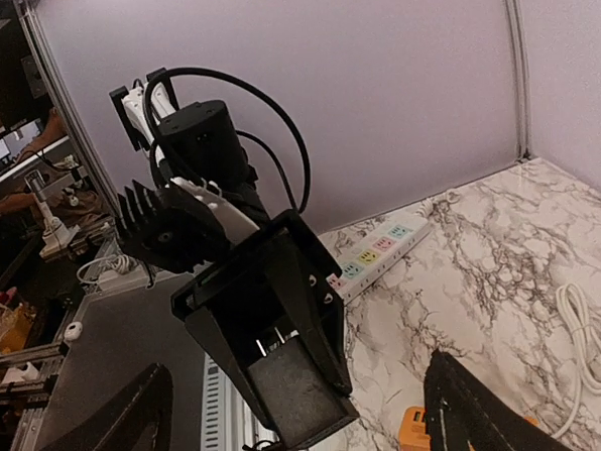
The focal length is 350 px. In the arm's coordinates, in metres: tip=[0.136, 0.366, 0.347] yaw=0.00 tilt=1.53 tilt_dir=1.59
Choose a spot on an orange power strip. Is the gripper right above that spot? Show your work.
Orange power strip: at (413, 438)
Spot straight below the gripper: below the picture
Offset right in the picture ≈ 0.044 m
Offset up in the picture ≈ 0.091 m
Picture right, in the arm's axes = (cos(yaw), sin(yaw)) = (cos(0.00), sin(0.00)) = (1.000, 0.000)
Picture up, in the arm's axes = (-sin(yaw), cos(yaw)) = (0.000, 1.000)
Move = offset right × picture right + offset up × picture up = 0.044 × (1.000, 0.000) + 0.091 × (0.000, 1.000) = (0.044, 0.091) m
Target = tip + move = (0.136, 0.366) + (0.044, 0.091) = (0.180, 0.457) m
Distance to move = √(0.044² + 0.091²) = 0.101 m
Lined up (within 0.02 m)? 0.101 ≥ 0.02, so no
